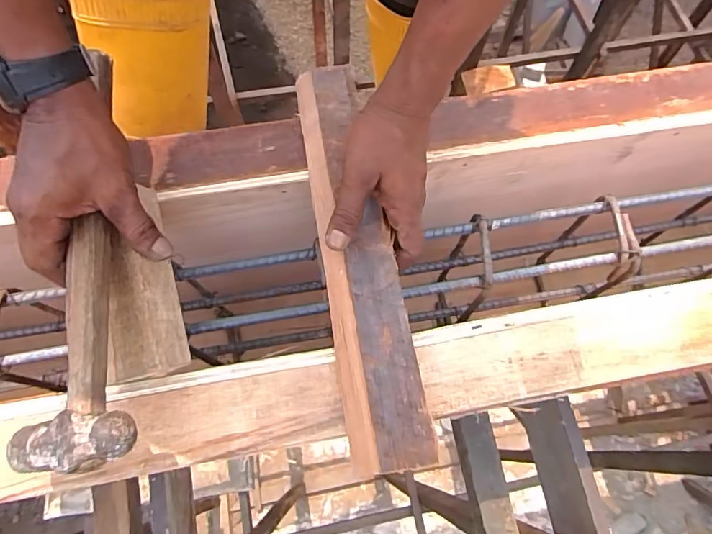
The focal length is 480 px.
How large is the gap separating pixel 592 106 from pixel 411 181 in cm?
23.0

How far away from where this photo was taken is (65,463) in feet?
0.919

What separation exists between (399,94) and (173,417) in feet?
0.965

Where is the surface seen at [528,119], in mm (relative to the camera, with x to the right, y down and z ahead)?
(168, -144, 468)

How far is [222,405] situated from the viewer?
1.222 ft

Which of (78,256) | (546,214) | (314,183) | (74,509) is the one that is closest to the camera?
(78,256)

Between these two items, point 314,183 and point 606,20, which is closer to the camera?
point 314,183

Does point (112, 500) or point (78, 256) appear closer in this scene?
point (78, 256)

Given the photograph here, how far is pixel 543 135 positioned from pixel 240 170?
11.18 inches

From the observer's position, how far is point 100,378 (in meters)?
0.307

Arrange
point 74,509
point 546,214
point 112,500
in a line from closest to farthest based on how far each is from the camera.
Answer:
point 546,214 → point 112,500 → point 74,509

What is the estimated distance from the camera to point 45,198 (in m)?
0.309

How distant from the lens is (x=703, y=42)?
2.272m

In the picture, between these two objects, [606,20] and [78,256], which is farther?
[606,20]

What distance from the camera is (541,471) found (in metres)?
0.761

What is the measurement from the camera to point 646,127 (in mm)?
471

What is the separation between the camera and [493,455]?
72.2 cm

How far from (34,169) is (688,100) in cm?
56.5

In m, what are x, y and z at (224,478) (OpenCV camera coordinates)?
(-0.421, 0.681, 1.549)

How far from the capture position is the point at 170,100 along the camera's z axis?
0.577m

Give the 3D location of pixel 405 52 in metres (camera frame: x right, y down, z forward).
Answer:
(0.034, -0.148, 0.334)

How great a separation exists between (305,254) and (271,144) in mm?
108

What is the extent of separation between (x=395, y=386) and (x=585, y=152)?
1.028ft
